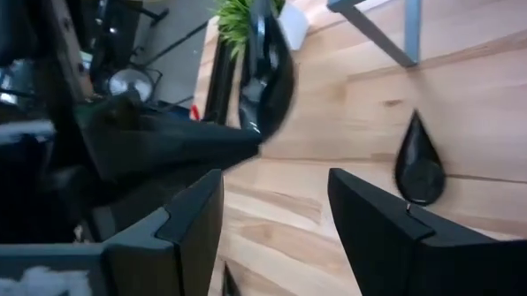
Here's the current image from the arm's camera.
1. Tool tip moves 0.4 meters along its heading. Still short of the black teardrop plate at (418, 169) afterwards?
nope
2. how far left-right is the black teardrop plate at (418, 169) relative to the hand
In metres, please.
right: 0.157 meters
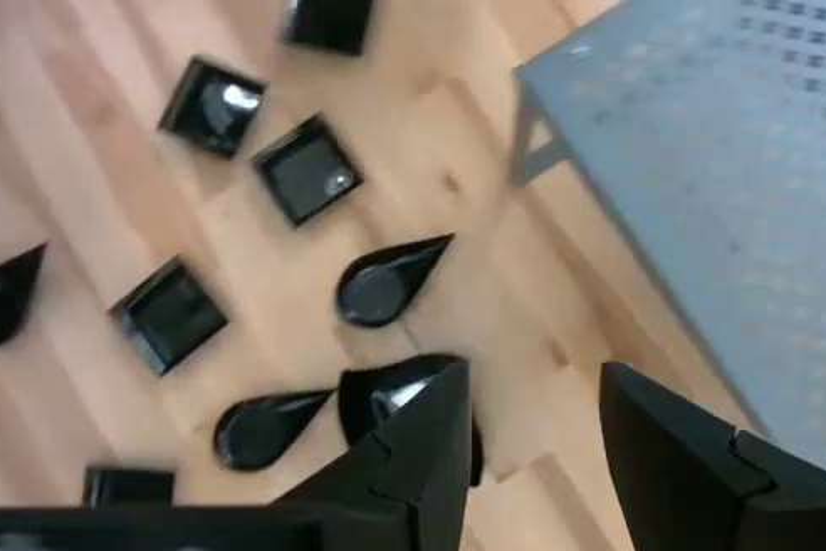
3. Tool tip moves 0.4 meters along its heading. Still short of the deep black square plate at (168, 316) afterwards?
nope
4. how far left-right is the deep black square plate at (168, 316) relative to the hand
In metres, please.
left: 0.243 meters
